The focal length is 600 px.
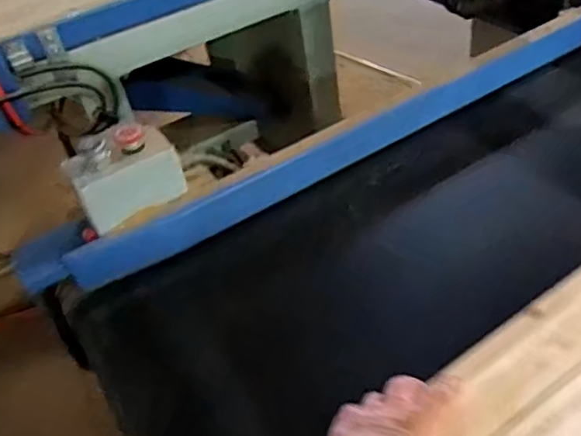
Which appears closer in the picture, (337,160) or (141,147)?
(141,147)

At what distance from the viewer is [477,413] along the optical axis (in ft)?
1.691

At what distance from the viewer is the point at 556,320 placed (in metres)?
0.576

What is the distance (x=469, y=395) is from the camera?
1.733 feet

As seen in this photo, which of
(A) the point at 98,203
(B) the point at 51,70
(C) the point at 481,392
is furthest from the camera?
(B) the point at 51,70

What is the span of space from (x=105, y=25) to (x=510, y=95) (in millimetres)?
928

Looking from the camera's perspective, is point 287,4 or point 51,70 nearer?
point 51,70

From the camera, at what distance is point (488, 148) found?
85.4cm

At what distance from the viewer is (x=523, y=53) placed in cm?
95.3

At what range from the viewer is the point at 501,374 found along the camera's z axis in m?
0.542

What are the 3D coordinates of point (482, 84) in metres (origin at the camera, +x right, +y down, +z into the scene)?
(0.301, -0.209, 0.918)

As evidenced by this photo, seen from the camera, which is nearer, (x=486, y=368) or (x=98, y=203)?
(x=486, y=368)

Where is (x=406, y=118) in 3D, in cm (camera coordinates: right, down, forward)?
(17.7, -15.1, 89.4)

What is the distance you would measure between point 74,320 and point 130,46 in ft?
2.865

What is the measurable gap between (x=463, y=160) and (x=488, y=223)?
117mm

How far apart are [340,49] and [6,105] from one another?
6.204ft

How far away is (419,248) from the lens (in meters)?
0.770

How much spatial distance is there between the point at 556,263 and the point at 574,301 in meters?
0.139

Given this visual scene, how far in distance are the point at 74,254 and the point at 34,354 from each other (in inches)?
46.59

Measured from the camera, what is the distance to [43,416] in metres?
1.617

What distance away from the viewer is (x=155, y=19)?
1.449 m

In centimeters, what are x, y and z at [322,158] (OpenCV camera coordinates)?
(4.6, -8.5, 85.0)

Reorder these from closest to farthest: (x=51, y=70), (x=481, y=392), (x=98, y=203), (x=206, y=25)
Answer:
(x=481, y=392) < (x=98, y=203) < (x=51, y=70) < (x=206, y=25)
